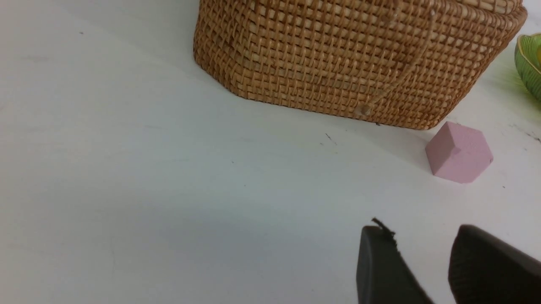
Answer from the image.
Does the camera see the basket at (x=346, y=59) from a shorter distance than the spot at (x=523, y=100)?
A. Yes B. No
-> A. Yes
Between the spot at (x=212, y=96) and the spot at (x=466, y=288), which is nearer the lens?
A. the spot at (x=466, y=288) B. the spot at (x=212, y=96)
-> A. the spot at (x=466, y=288)
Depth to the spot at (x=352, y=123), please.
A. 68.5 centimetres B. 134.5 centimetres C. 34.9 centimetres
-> C. 34.9 centimetres
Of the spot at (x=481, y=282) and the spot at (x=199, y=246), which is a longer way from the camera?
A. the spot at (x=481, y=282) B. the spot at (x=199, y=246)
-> B. the spot at (x=199, y=246)
